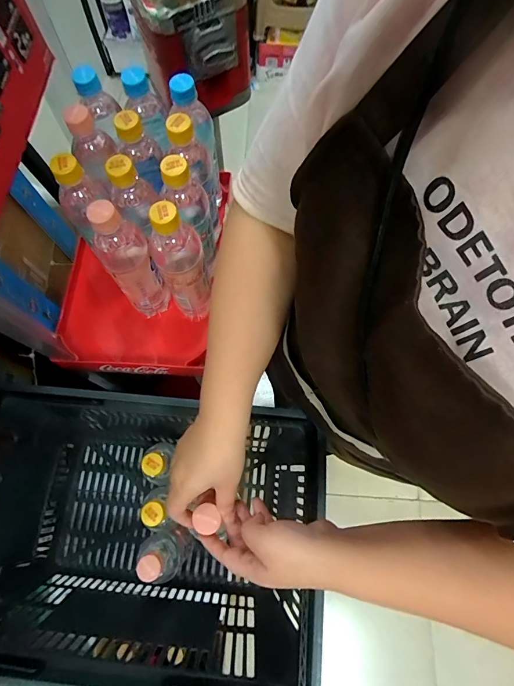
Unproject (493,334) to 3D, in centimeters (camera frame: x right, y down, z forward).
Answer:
(10.9, -0.4, 17.2)

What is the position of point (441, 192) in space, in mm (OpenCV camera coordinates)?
(81, -66, 166)

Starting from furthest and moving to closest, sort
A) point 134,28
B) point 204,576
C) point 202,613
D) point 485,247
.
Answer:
point 134,28 → point 204,576 → point 202,613 → point 485,247

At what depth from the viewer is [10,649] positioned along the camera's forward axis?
41.0 cm

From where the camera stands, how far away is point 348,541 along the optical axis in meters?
0.30

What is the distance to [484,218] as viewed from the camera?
159 mm

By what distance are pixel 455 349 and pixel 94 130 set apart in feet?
1.54

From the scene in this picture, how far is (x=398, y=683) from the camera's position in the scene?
3.452 feet

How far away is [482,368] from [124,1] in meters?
1.92

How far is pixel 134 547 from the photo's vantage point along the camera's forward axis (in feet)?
2.10

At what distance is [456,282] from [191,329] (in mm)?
426

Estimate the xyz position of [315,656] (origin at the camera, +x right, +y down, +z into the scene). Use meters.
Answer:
(0.063, 0.341, 0.396)

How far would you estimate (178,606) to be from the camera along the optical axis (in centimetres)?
55.0

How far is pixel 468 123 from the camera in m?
0.15

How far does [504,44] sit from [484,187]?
0.05 meters

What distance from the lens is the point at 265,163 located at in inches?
10.60

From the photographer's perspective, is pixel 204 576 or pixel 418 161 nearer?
pixel 418 161

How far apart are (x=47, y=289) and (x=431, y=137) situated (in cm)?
57.7

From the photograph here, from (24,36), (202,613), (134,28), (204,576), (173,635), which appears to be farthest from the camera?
(134,28)

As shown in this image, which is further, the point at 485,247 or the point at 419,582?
the point at 419,582

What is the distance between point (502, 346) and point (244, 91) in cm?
69.9

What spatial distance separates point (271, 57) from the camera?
158.7 centimetres

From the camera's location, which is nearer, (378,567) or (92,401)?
(378,567)
